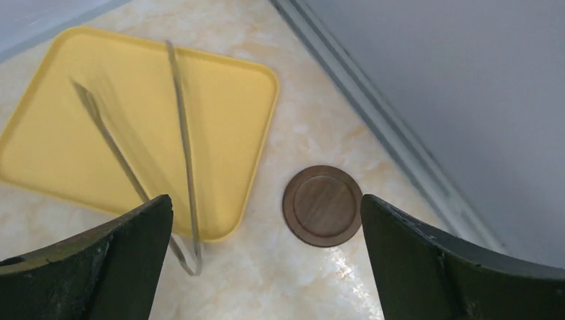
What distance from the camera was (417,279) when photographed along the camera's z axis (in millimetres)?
93

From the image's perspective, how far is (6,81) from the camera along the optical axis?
39.6 centimetres

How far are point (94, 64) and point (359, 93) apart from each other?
13.53 inches

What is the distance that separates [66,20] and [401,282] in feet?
1.719

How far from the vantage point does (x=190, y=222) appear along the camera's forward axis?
0.340 metres

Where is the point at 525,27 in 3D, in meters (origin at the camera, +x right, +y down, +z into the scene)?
(0.173, -0.094, 0.224)

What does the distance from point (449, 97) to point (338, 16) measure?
0.178m

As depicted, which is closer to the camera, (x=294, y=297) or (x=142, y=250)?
(x=142, y=250)

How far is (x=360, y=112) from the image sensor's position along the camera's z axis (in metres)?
0.382

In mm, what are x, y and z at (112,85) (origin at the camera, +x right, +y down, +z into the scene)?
(-216, -94, 389)

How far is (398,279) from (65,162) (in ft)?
1.276

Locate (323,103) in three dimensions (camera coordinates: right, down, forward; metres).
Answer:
(0.049, -0.070, 0.385)

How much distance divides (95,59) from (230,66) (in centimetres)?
18.0

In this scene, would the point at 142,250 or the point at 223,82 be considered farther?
the point at 223,82

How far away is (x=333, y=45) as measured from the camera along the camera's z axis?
41.3cm

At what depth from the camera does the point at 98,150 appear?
0.364 metres

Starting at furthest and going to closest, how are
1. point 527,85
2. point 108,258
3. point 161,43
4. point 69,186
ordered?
point 161,43 → point 69,186 → point 527,85 → point 108,258

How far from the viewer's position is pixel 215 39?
1.356 ft

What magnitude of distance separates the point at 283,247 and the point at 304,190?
6.4 centimetres

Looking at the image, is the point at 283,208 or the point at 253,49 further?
the point at 253,49

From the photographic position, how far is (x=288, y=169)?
0.360 meters

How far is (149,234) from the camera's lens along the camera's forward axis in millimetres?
117

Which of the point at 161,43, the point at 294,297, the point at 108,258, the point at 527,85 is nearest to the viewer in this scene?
the point at 108,258
